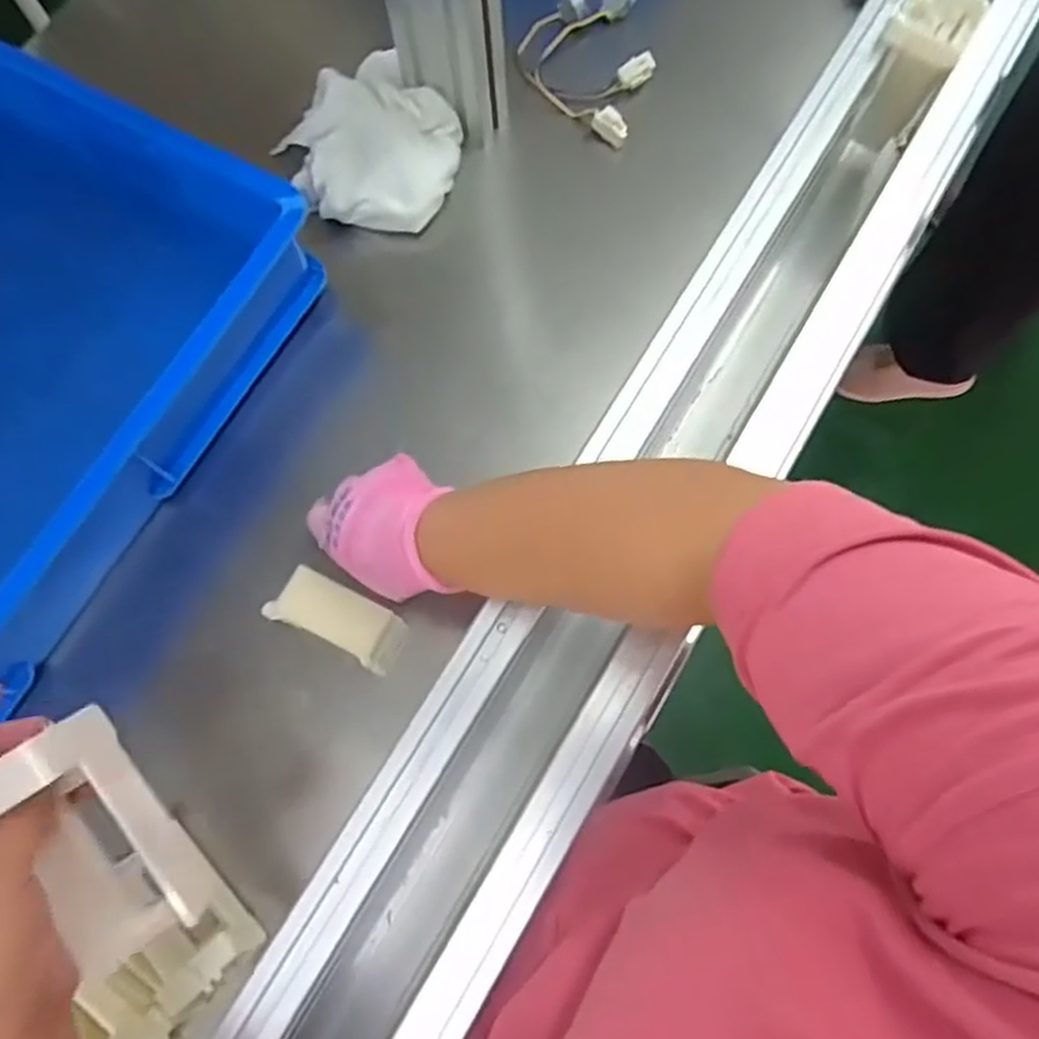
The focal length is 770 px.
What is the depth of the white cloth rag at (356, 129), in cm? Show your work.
Edge pixels: (317, 77), (443, 205)
True size ~ 15.1 cm
Size in the image = sqrt((443 - 317)**2 + (205 - 77)**2) = 180 px
Depth = focal length * true size / size in the image = 770 * 15.1 / 180 = 64.6 cm
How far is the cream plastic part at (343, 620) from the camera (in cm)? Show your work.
Edge pixels: (282, 590), (399, 649)
True size ~ 8.8 cm
Size in the image = sqrt((399 - 282)**2 + (649 - 590)**2) = 131 px
Depth = focal length * true size / size in the image = 770 * 8.8 / 131 = 51.7 cm
